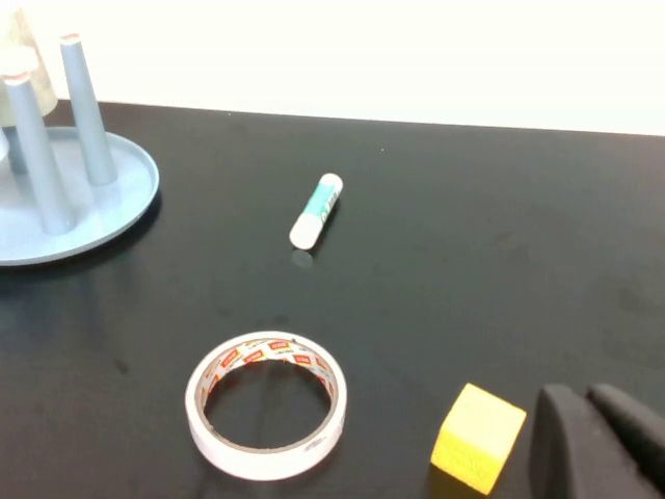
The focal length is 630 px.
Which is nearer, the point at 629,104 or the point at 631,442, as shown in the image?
the point at 631,442

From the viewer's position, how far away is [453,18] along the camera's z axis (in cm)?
61.9

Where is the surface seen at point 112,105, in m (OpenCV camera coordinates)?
(-0.221, -0.159, 0.661)

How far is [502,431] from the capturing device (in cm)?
33.8

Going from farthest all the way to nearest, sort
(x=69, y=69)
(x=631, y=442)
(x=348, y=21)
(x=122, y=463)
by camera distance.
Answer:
1. (x=348, y=21)
2. (x=69, y=69)
3. (x=122, y=463)
4. (x=631, y=442)

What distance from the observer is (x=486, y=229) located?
1.752 feet

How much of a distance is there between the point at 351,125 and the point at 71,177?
11.00 inches

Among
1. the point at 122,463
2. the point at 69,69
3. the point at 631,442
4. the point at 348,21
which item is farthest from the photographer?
the point at 348,21

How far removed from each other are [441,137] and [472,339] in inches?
11.01

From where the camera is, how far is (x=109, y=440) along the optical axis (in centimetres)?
36.1

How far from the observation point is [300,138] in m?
0.631

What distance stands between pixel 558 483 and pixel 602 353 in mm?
370

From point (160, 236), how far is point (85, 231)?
5.8cm

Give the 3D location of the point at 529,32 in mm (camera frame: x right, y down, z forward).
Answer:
(202, -221, 624)

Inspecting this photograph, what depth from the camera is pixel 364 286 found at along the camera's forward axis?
47.0 centimetres

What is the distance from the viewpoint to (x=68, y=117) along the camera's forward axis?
0.644 meters

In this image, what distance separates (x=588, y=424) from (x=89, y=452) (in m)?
0.321

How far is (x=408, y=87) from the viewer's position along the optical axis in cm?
66.7

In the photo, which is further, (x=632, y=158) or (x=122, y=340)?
(x=632, y=158)

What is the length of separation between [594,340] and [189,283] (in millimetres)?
292

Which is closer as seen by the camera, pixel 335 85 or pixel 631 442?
pixel 631 442

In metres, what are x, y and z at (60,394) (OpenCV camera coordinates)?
(-0.159, 0.083, 0.383)

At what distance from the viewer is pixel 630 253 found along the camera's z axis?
20.42 inches
